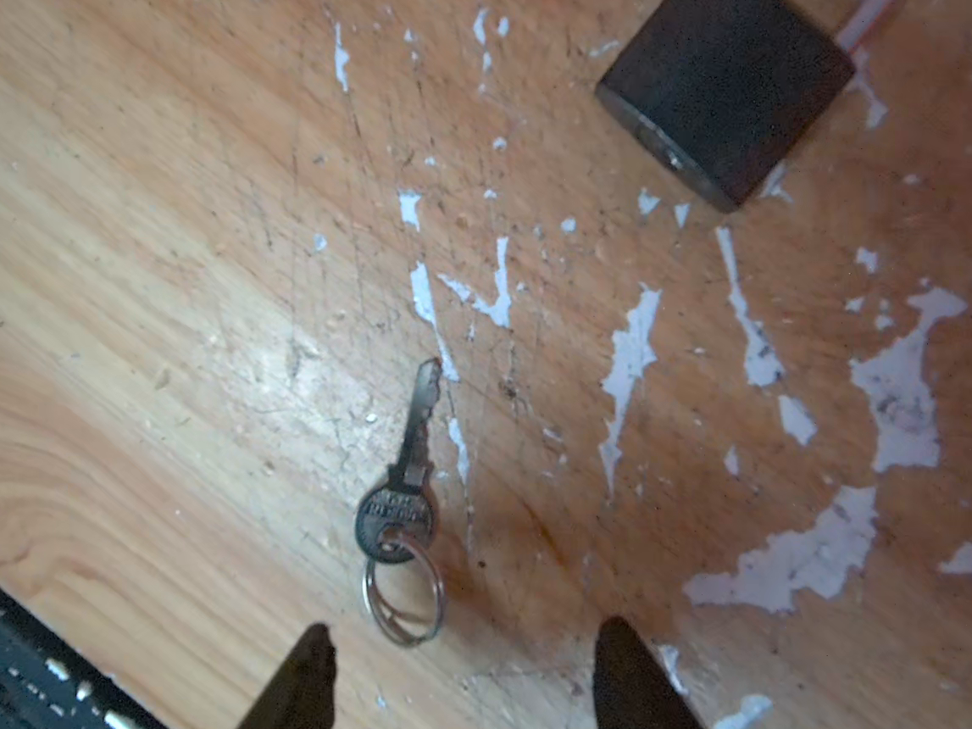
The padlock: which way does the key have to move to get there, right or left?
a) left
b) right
b
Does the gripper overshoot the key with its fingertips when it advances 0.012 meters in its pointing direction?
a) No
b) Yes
a
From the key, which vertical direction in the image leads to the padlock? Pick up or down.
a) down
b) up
b
